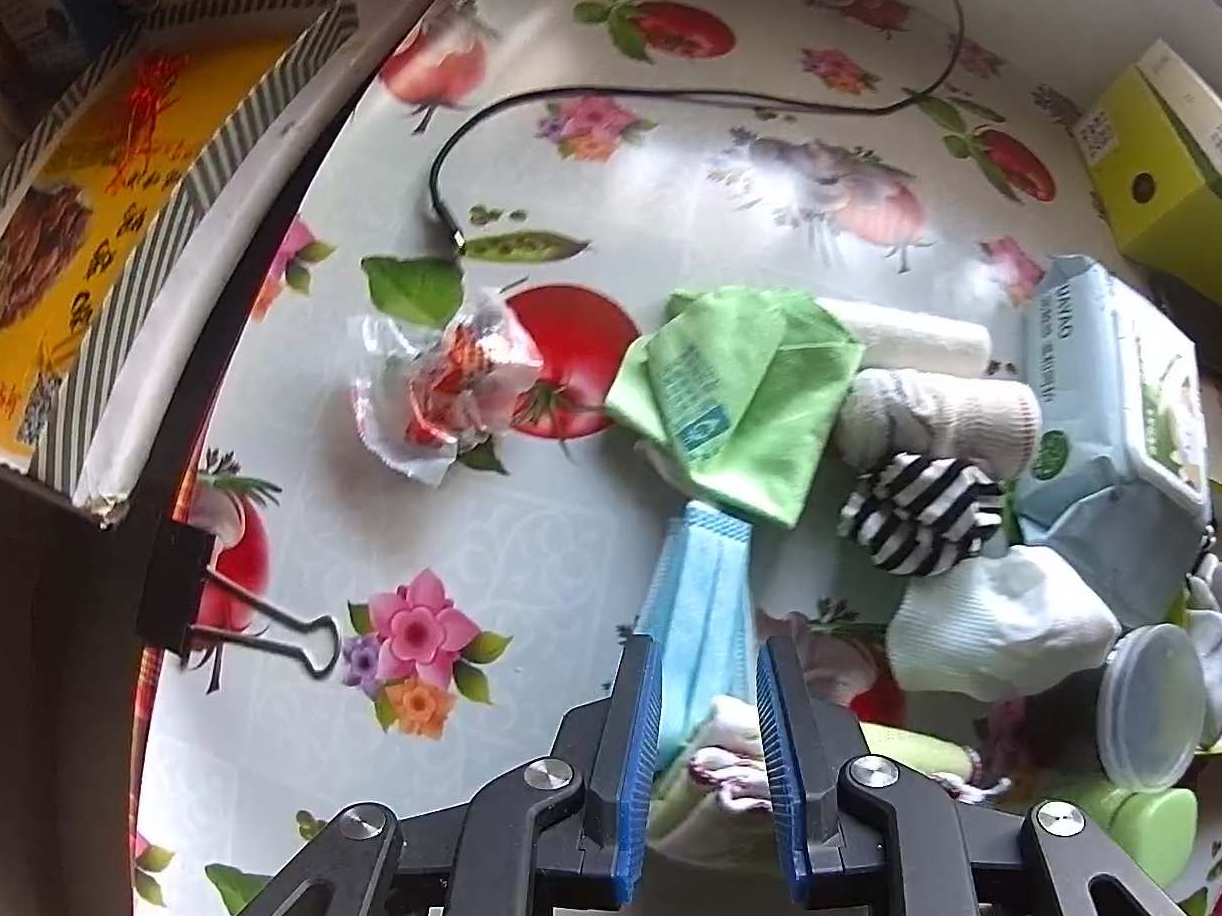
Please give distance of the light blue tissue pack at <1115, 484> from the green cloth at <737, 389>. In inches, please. From the light blue tissue pack at <1115, 484> to the green cloth at <737, 389> it is 6.3 in.
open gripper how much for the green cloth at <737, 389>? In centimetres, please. The green cloth at <737, 389> has a width of 8.3 cm.
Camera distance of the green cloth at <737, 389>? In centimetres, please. From the lens, the green cloth at <737, 389> is about 21.3 cm away.
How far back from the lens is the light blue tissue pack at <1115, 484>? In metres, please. The distance between the lens and the light blue tissue pack at <1115, 484> is 0.211 m.
